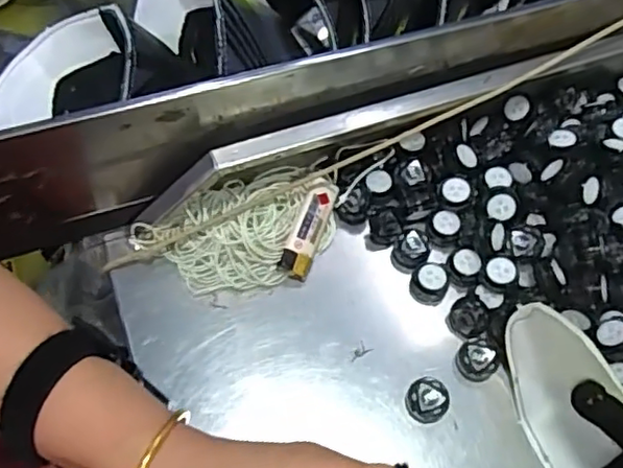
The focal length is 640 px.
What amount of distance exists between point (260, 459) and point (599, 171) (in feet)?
1.101

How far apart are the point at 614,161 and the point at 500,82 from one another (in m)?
0.107

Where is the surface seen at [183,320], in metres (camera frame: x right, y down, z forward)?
(-0.093, 0.063, 0.467)

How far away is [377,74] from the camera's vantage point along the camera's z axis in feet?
1.532

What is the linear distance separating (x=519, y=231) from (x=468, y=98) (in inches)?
4.10

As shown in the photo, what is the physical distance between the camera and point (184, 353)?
46.2 cm

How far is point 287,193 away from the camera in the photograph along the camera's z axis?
488 millimetres

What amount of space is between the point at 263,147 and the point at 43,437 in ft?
0.780

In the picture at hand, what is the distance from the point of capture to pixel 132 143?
43.6 centimetres

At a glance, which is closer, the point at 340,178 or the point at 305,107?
the point at 305,107

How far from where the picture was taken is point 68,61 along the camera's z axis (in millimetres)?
512

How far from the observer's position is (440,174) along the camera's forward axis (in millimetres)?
500

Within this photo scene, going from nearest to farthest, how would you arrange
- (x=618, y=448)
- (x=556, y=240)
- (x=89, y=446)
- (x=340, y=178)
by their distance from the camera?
(x=89, y=446) → (x=618, y=448) → (x=556, y=240) → (x=340, y=178)

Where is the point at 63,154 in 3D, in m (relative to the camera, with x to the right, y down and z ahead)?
(-0.163, -0.052, 0.421)

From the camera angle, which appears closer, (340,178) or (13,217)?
(13,217)

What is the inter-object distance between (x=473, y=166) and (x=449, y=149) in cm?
2.4

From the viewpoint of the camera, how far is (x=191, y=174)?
0.455 m

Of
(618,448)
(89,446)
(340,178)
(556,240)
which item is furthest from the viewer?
(340,178)

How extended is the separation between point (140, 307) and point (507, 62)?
0.329m

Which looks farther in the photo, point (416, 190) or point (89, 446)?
point (416, 190)

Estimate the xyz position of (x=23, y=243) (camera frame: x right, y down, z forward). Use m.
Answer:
(-0.217, 0.007, 0.484)

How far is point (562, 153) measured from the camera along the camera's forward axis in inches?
18.98

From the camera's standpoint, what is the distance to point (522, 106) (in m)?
0.515
